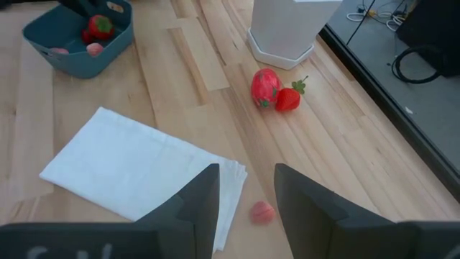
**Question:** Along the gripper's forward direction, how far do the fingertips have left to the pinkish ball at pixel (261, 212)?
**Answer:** About 13.2 centimeters, forward only.

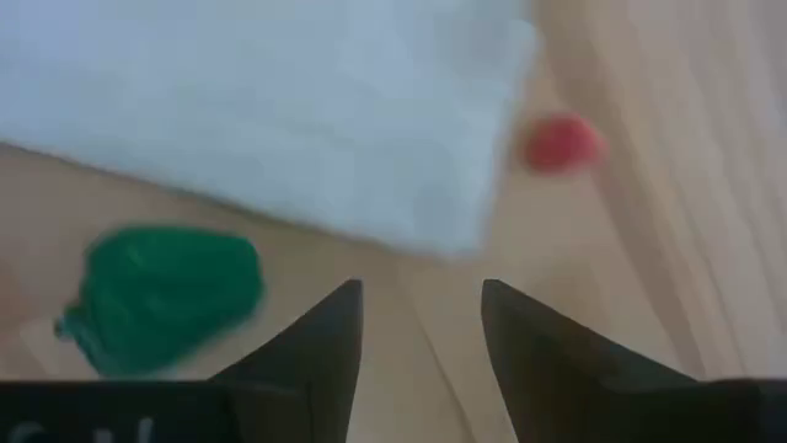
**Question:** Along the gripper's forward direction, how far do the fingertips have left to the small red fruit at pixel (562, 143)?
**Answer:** About 8.2 centimeters, forward only.

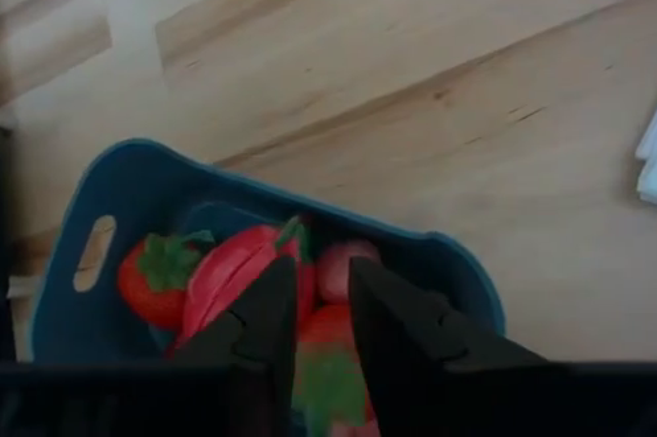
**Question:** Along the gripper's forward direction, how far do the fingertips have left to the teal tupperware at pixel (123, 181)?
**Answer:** About 7.5 centimeters, forward only.

